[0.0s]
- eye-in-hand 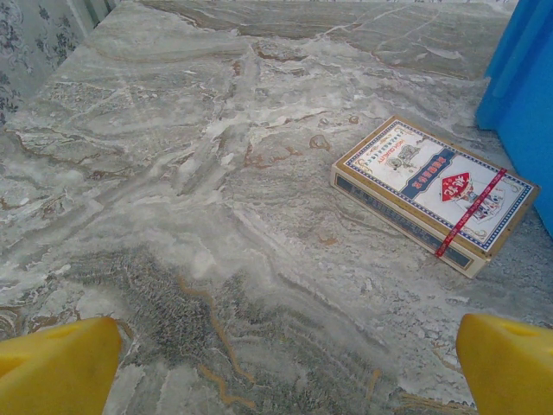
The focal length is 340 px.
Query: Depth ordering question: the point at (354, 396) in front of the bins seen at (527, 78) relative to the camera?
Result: Yes.
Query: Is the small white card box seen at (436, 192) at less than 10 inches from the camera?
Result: Yes.
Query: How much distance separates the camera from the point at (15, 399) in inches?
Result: Approx. 2.4 inches.
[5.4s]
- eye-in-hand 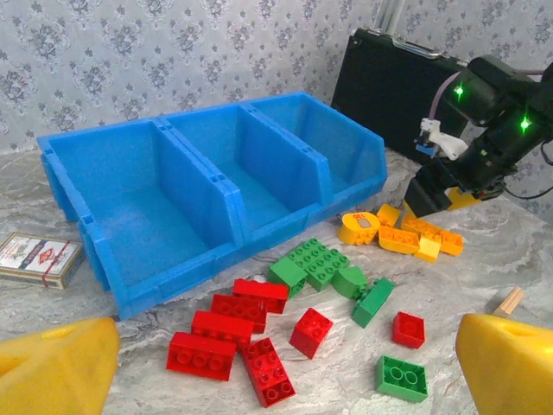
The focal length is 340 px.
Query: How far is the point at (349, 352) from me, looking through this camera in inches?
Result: Approx. 15.3 inches.
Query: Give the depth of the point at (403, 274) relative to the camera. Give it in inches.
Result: Approx. 19.5 inches.
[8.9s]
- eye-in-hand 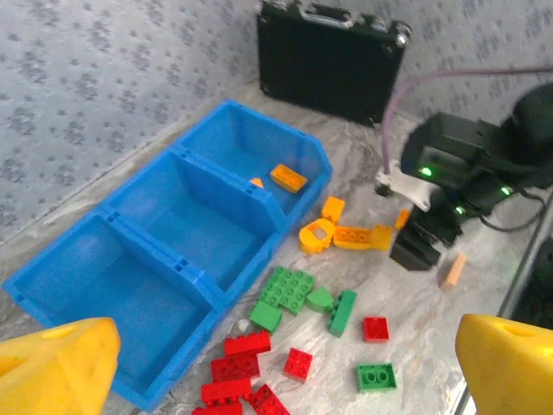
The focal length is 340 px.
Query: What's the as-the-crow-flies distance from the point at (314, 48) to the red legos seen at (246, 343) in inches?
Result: Approx. 21.6 inches.
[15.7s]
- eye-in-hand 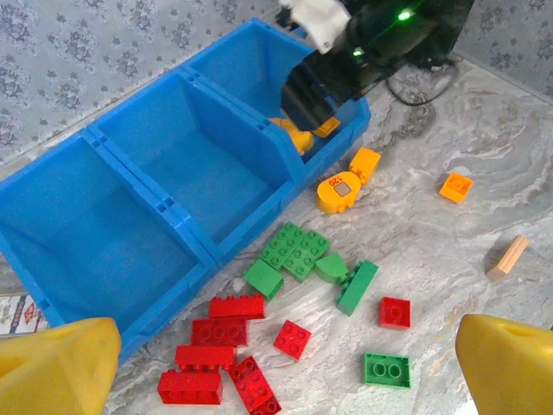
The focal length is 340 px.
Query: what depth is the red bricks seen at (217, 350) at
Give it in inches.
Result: Approx. 14.5 inches.
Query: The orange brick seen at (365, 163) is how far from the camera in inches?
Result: Approx. 19.0 inches.
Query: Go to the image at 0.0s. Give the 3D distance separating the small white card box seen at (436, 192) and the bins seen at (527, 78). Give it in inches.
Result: Approx. 3.4 inches.
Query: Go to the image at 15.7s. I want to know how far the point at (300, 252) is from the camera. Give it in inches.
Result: Approx. 17.0 inches.
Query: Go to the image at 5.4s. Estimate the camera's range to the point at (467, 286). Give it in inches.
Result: Approx. 19.6 inches.
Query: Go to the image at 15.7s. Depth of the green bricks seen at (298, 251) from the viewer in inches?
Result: Approx. 17.1 inches.
